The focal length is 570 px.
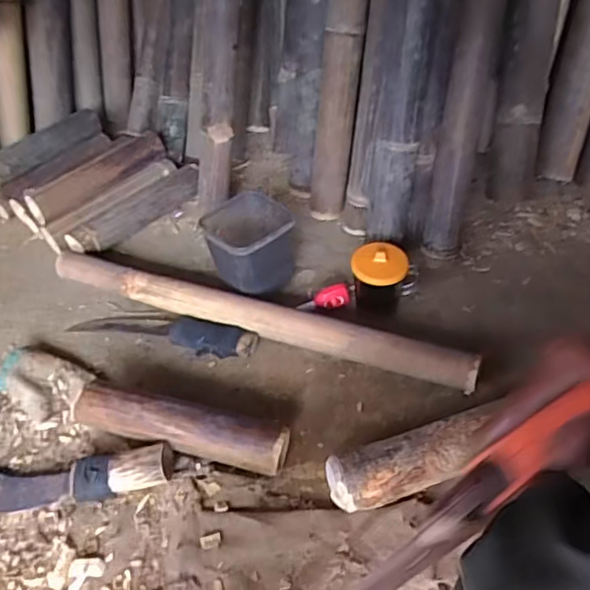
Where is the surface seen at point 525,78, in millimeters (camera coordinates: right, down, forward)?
(377, -355, 928)

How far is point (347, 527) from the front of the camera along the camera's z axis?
23.79 inches

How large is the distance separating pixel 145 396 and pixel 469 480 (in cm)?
43.7

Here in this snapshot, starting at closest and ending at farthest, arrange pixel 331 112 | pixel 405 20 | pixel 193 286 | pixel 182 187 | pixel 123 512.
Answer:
pixel 123 512 < pixel 405 20 < pixel 193 286 < pixel 331 112 < pixel 182 187

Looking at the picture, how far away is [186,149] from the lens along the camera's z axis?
1.128 metres

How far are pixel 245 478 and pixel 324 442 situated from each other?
4.12 inches

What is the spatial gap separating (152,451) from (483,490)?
1.338ft

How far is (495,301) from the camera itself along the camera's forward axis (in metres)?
0.835

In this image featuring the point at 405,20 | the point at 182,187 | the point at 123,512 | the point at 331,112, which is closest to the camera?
the point at 123,512

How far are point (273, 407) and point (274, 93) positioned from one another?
2.295 feet

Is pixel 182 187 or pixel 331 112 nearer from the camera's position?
pixel 331 112

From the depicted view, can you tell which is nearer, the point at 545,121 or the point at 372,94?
the point at 372,94

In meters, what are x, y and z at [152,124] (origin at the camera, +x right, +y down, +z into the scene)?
(-0.303, -0.361, 1.200)

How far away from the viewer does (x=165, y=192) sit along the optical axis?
39.65 inches

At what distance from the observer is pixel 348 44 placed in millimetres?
843

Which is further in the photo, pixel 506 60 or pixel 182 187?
pixel 182 187

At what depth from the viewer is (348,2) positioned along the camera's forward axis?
0.813m

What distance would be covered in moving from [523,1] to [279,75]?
1.511ft

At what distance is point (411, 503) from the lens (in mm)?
608

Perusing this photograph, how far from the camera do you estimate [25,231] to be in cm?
101.9

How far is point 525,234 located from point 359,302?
32.0 cm

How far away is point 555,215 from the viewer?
0.948m

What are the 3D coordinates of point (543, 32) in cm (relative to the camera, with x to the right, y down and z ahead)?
(40.0, -42.2, 91.0)
